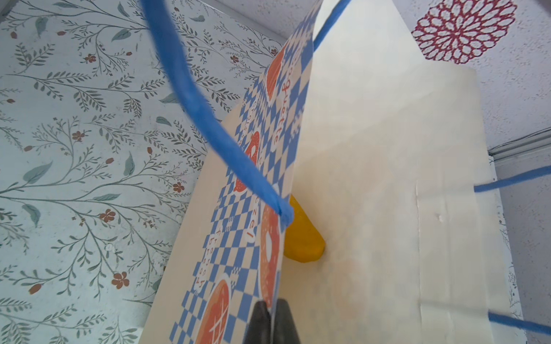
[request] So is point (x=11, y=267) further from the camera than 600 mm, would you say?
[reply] no
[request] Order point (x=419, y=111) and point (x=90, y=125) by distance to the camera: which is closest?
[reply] point (x=419, y=111)
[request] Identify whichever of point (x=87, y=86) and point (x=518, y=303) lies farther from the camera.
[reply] point (x=518, y=303)
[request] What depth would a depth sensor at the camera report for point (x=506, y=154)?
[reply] 760 mm
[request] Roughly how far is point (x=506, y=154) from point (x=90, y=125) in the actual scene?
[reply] 1054 mm
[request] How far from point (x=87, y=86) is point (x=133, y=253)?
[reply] 225 mm
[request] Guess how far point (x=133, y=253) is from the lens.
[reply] 305 mm
